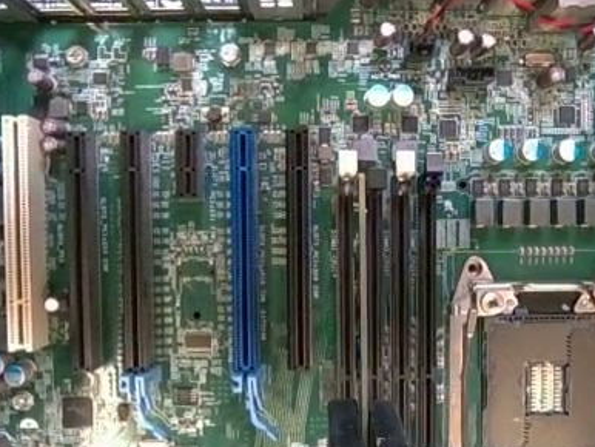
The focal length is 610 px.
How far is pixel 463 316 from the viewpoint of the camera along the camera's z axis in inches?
9.19

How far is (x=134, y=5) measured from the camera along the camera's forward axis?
22.7cm

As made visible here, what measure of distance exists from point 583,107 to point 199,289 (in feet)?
0.544

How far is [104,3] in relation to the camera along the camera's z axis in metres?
0.225

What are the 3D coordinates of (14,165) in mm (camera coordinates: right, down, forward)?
(-103, -21, 224)

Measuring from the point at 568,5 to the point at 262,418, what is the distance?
18.4cm

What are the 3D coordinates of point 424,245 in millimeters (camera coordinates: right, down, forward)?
(49, 9, 231)

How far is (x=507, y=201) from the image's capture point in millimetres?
229

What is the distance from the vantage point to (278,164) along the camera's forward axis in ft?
0.777

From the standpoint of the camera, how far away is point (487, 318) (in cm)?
23.3

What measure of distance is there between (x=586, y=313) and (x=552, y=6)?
0.378 feet

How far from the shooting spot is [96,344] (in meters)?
0.231

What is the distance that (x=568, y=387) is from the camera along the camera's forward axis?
23.1cm

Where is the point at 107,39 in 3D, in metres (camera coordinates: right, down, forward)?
(-0.073, -0.071, 0.239)

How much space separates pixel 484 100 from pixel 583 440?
13.9 centimetres

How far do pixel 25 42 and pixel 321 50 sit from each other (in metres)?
0.114

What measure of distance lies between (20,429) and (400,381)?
0.150 metres

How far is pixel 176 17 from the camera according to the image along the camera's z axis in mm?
237
